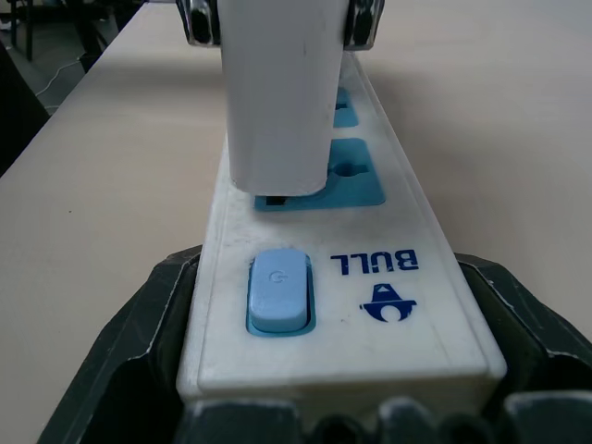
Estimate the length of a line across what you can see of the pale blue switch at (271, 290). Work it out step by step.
True span ≈ 1.0 cm
Endpoints: (250, 290), (306, 290)
Span in pixels = 306 - 250 = 56 px
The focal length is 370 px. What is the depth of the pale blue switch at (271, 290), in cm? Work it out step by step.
Distance = focal length * true span / span in pixels = 370 * 1.0 / 56 = 6.6 cm
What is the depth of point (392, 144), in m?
0.11
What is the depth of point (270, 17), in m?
0.06
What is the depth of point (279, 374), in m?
0.06
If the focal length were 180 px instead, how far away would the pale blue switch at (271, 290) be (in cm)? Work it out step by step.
Distance = focal length * true span / span in pixels = 180 * 1.0 / 56 = 3.2 cm
